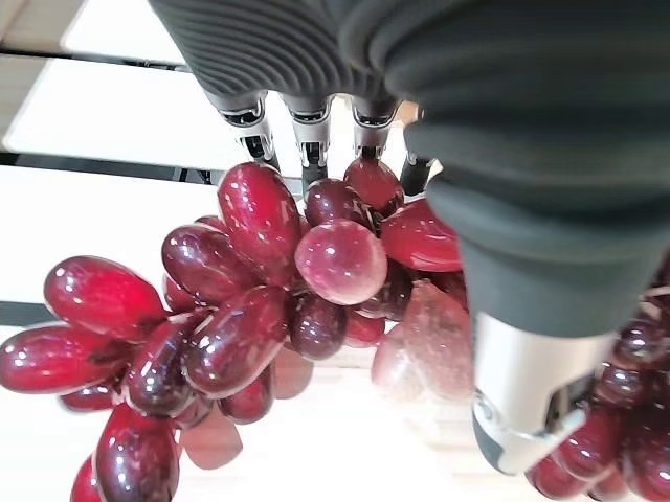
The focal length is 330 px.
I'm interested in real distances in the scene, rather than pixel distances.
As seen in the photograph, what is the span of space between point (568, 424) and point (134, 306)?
0.12 metres

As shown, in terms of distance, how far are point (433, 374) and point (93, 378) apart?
9.1 cm

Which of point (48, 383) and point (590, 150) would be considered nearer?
point (590, 150)

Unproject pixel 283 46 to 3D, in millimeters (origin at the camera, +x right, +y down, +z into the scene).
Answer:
(-12, -47, 69)

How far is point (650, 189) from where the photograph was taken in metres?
0.04

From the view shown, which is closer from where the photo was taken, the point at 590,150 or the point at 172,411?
the point at 590,150

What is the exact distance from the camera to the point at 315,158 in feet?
0.47

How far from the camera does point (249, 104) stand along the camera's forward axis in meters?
0.10

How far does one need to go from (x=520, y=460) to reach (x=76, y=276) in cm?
12.2

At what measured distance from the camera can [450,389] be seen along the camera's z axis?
8.2 centimetres

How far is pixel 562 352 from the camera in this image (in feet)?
0.21

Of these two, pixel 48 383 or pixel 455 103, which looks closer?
pixel 455 103

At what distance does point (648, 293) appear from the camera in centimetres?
8.1

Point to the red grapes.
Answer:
(250, 282)

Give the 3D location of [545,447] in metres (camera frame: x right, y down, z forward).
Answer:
(0.049, 0.043, 0.080)

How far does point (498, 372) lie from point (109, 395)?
0.10m

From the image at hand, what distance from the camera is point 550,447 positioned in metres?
0.08

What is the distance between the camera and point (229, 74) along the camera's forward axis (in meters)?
0.08
